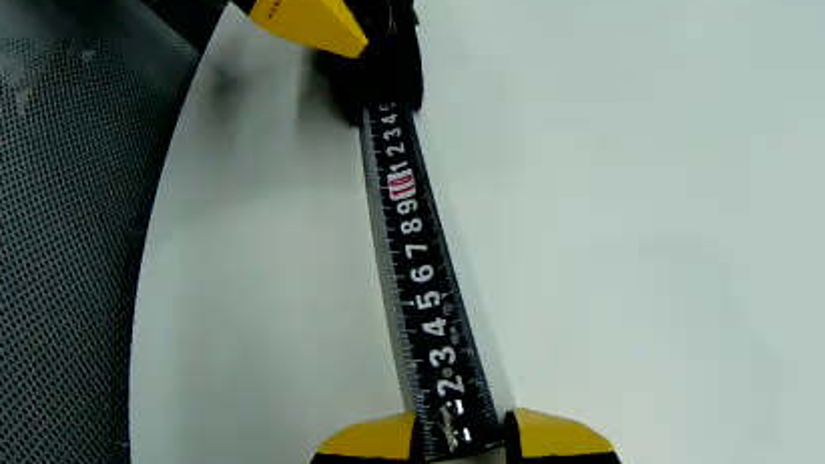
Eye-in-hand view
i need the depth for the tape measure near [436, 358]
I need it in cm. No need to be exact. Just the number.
12

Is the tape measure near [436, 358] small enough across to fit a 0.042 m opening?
Yes.

